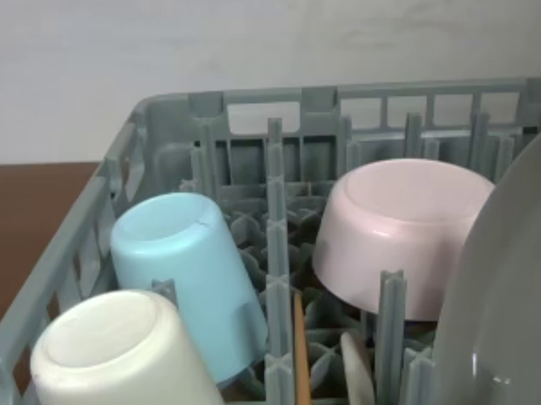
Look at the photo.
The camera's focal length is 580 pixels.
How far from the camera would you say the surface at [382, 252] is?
29.4 cm
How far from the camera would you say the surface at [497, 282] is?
23.6 cm
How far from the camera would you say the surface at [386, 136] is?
50.8 cm
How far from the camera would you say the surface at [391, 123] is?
52.0 cm
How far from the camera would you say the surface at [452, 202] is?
30.7 cm
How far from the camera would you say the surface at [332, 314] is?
35.3 cm
